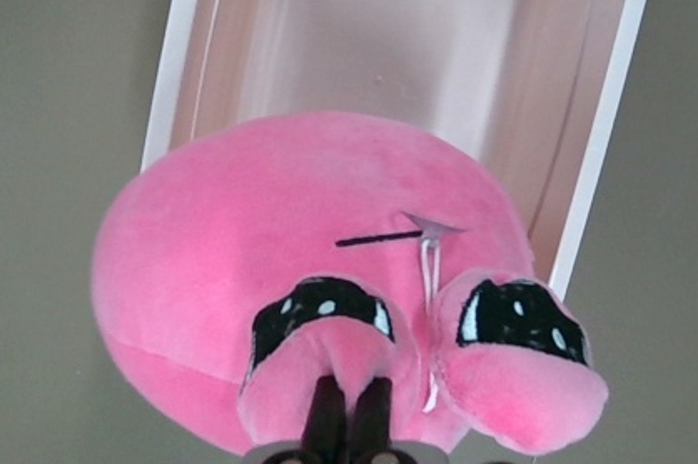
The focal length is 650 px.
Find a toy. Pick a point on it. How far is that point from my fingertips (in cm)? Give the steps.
Where the fingertips would meet: at (354, 413), depth ≈ 16.4 cm
Toy: at (298, 249), depth ≈ 20.4 cm
Forward = object depth − fingertip depth = 20.4 − 16.4 = 4.0 cm
Right of the fingertips ≈ -2.0 cm
Down from the fingertips ≈ -3.7 cm
Straight-line distance = √(forward² + right² + down²) = √(4.0² + (-2.0)² + (-3.7)²) = 5.8 cm
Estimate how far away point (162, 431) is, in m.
0.492
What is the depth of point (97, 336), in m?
0.475
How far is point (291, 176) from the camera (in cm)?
21.8
